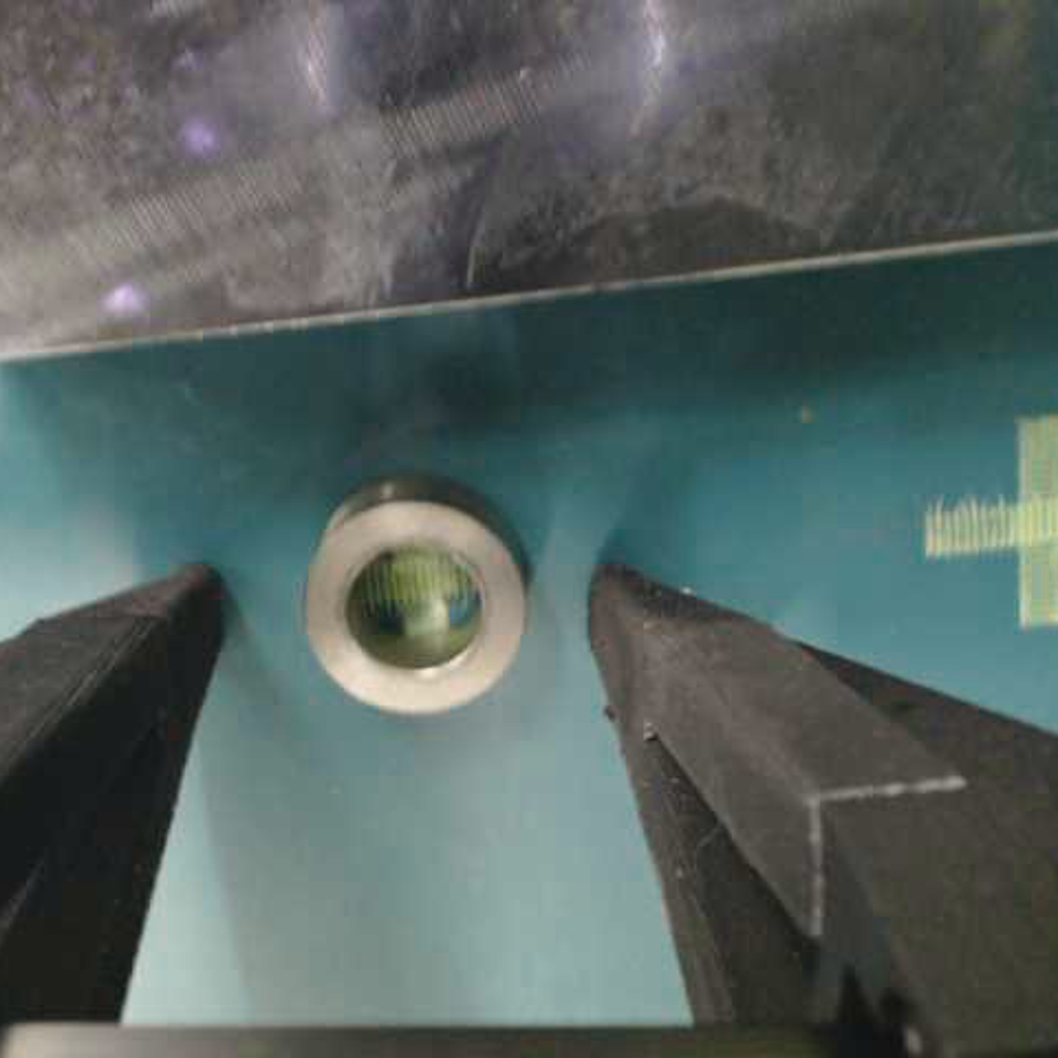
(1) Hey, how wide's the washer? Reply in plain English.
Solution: To fit around the washer, the fingers should spread 0.024 m.
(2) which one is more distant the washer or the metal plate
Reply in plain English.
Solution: Between the metal plate and the washer, the one that lies farther from the camera is the washer.
